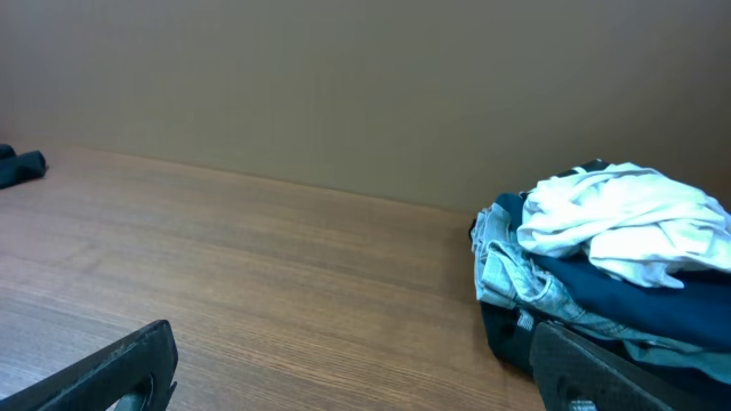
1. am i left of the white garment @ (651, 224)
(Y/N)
Y.
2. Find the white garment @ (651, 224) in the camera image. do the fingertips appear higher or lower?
Lower.
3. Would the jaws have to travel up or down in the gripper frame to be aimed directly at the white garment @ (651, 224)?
Down.
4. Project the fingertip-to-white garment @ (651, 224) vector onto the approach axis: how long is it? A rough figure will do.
Approx. 22 cm.
